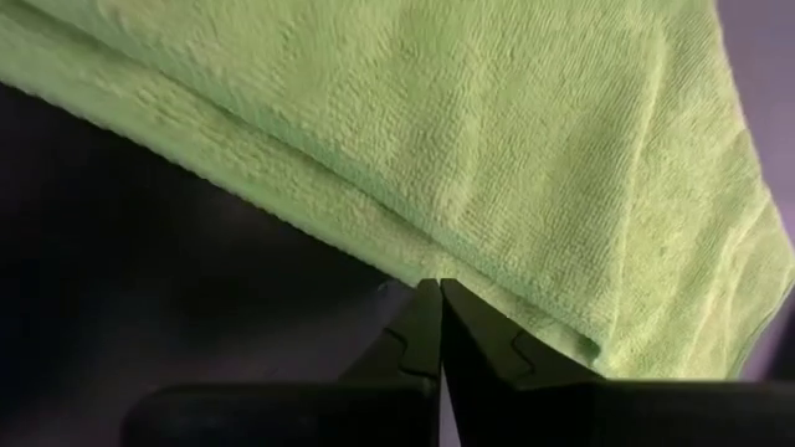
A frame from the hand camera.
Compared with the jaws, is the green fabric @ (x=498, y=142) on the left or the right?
right

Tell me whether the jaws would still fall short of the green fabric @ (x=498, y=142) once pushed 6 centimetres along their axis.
nope

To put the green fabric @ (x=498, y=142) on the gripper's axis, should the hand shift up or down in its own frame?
up

